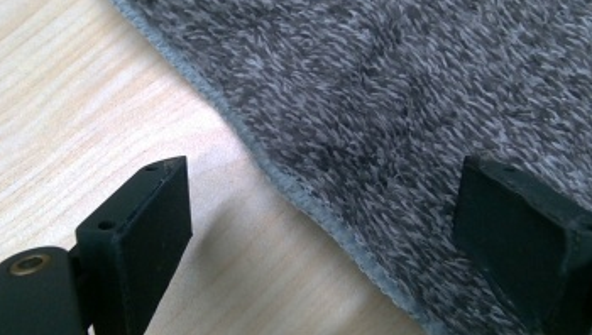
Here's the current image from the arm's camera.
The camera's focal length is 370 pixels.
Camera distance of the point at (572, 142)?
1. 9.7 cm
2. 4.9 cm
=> 1
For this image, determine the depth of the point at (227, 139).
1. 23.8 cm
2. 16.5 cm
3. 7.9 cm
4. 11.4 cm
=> 4
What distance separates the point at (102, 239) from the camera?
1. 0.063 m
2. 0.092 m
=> 1
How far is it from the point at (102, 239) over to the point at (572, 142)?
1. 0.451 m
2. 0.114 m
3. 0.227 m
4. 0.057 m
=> 2
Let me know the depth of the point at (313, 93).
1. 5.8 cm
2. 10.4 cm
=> 2
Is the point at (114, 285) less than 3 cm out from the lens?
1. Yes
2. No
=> 2
